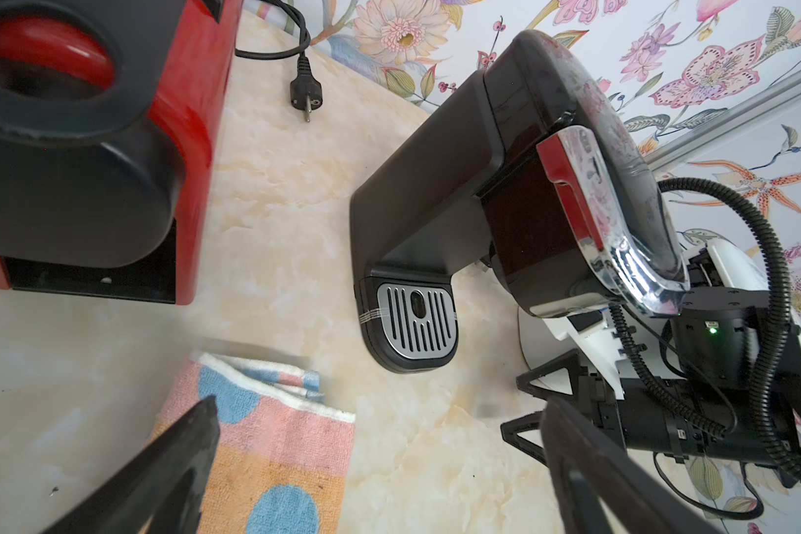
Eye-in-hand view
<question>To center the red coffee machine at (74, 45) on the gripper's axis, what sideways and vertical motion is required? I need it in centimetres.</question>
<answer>7.8 centimeters to the left; 9.0 centimeters up.</answer>
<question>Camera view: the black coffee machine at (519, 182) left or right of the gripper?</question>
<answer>Right.</answer>
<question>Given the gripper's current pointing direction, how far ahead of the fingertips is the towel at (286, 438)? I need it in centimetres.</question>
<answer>About 7.3 centimeters.</answer>
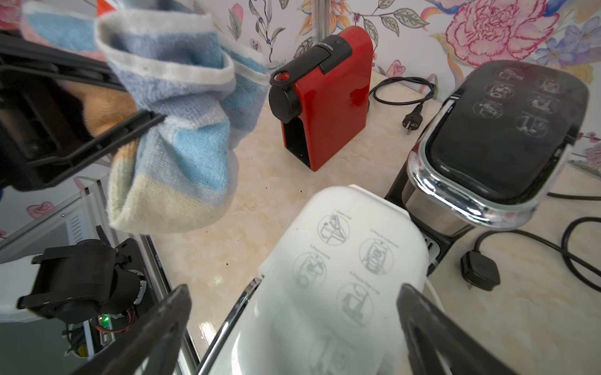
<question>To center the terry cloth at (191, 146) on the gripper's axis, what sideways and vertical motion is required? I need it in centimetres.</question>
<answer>5.3 centimeters to the left; 5.4 centimeters up.</answer>
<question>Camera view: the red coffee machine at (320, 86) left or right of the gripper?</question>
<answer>Right.</answer>
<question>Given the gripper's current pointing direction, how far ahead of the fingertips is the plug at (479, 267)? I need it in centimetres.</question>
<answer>About 16.1 centimeters.</answer>
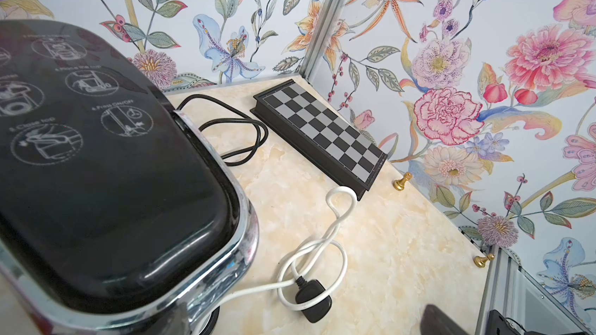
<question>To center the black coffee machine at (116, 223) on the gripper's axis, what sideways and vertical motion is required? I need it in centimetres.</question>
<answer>7.9 centimeters to the left; 3.0 centimeters up.</answer>
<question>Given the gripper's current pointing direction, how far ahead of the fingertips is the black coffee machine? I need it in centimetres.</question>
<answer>About 1.9 centimeters.</answer>
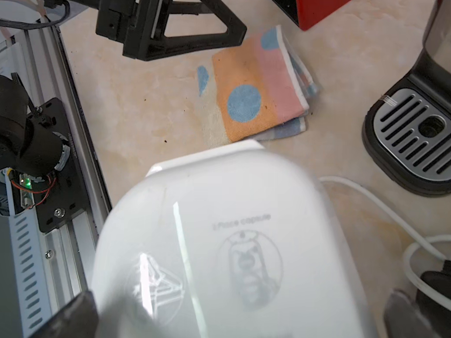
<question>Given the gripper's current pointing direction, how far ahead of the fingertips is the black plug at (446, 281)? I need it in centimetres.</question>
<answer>About 11.4 centimeters.</answer>
